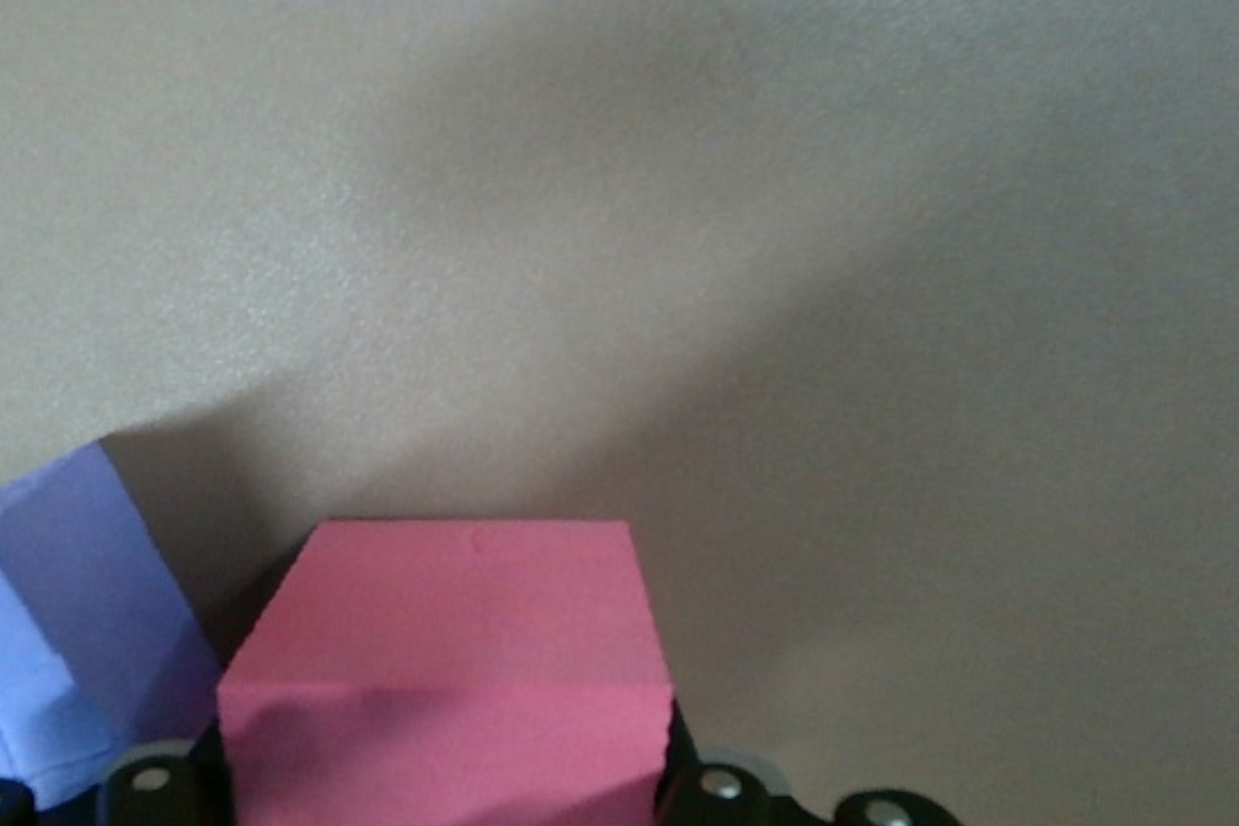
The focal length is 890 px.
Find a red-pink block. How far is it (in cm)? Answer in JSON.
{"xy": [446, 699], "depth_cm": 11.6}
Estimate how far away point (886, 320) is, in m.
0.16
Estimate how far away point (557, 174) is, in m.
0.16
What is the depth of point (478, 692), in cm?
11.5
